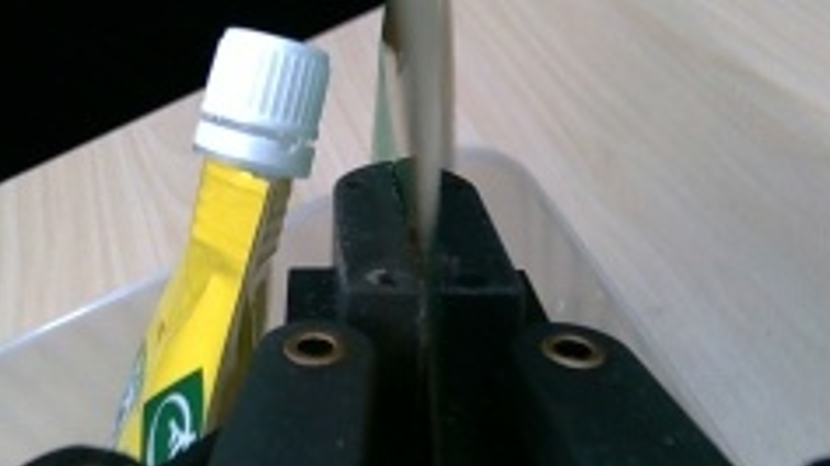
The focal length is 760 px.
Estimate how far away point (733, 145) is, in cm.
30.5
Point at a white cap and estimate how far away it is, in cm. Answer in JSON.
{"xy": [267, 71], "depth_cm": 10.6}
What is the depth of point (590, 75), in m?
0.35
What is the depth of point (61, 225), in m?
0.40
